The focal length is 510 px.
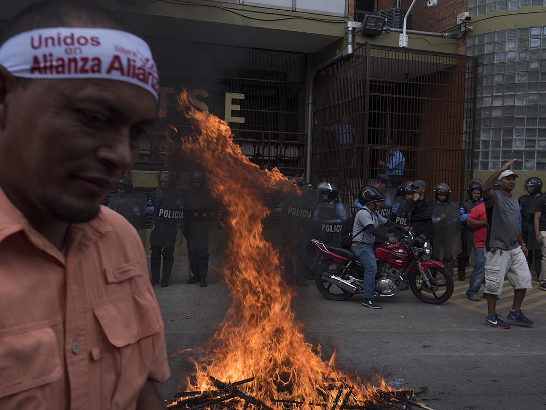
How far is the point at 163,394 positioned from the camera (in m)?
4.17

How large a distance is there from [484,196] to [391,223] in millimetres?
2136

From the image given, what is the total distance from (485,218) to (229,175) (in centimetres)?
500

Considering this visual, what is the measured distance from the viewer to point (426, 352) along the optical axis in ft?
18.7

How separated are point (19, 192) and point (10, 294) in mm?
216

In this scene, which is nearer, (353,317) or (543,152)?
(353,317)

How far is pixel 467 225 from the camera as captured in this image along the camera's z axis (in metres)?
9.35

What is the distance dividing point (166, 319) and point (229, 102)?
6188 mm

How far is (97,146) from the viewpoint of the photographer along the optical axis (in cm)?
106

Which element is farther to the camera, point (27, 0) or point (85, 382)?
point (27, 0)

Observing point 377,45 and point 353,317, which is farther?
point 377,45

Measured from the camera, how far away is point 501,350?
581cm

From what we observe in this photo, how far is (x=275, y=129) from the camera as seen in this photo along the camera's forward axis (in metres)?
13.2

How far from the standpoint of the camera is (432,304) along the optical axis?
812cm

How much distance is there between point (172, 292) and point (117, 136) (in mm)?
7650

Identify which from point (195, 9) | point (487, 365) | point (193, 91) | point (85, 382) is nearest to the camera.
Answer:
point (85, 382)

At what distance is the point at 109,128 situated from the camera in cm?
108

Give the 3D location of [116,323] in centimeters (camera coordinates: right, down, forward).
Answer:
(-39, 29, 125)

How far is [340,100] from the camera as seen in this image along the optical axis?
39.7ft

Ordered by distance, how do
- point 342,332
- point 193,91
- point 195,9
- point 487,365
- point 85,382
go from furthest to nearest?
point 195,9 > point 193,91 > point 342,332 > point 487,365 > point 85,382

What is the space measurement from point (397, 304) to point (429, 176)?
4.84 metres

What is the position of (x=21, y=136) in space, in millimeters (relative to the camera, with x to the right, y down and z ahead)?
(-506, -137, 1028)

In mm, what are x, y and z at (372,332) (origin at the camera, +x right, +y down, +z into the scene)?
(1267, 1623, 6458)
